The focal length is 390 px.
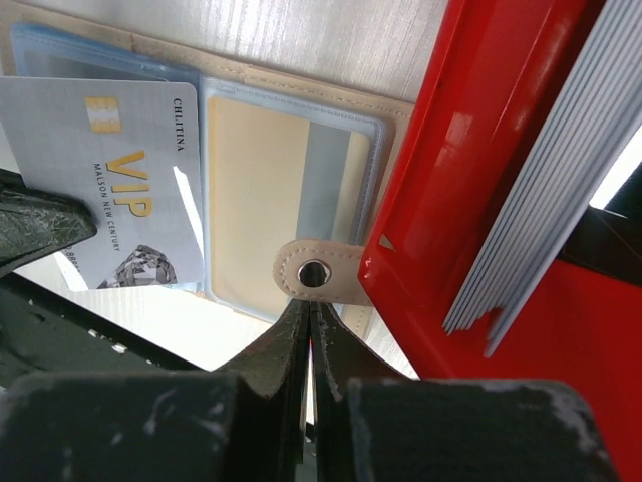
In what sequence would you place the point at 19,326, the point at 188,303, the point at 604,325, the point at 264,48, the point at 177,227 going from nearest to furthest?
the point at 604,325 → the point at 264,48 → the point at 177,227 → the point at 188,303 → the point at 19,326

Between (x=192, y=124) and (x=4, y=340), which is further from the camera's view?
(x=4, y=340)

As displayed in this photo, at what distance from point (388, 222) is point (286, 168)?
44mm

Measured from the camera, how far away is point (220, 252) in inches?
6.15

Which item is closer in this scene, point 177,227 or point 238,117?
point 238,117

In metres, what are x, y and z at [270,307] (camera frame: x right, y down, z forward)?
(-0.021, 0.026, 0.165)

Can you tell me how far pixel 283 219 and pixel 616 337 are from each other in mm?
100

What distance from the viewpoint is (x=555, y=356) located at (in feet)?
0.280

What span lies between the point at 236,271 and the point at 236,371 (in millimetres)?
88

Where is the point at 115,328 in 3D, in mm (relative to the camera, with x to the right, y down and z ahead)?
(-117, 48, 223)

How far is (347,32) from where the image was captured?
109mm

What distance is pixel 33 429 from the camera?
3.1 centimetres

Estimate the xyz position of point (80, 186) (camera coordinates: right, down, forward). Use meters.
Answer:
(-0.083, -0.020, 0.135)

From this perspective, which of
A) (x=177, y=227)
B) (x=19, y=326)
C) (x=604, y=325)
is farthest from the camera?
(x=19, y=326)

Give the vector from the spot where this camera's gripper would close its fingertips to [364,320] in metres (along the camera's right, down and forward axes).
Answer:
(0.021, 0.010, 0.006)

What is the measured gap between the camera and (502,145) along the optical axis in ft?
0.230

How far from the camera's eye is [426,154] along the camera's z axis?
8.7cm

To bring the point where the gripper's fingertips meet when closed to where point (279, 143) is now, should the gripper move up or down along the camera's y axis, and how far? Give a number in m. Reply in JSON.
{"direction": "up", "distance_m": 0.052}

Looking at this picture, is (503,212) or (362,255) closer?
(503,212)

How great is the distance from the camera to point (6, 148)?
17.3cm

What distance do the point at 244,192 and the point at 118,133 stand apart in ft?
0.147

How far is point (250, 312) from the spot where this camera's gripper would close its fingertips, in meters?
0.036

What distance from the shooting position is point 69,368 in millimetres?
259

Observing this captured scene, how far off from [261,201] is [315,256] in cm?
3.4

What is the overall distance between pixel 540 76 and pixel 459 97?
0.058 ft

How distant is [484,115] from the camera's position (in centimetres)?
7.3

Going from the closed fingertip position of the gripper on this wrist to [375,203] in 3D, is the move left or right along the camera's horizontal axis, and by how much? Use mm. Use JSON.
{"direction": "right", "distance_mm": 21}
